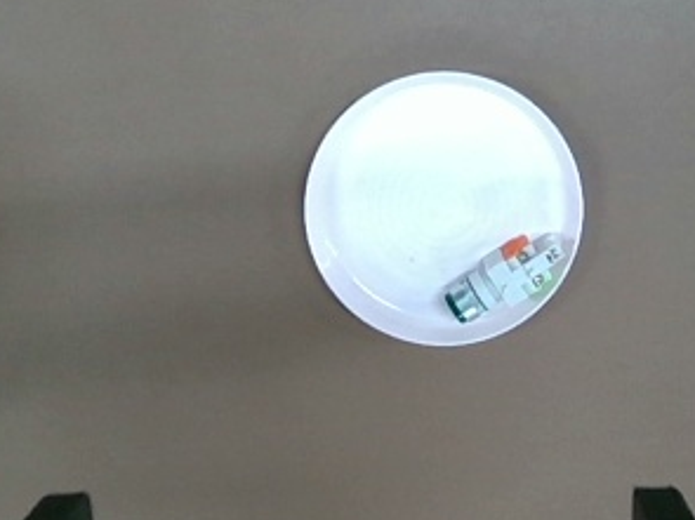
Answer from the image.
What does the pale pink plate measure across, in centimetres? 18.6 centimetres
From where this photo was taken, how far away is the pale pink plate, in centimetres? 61.7 centimetres
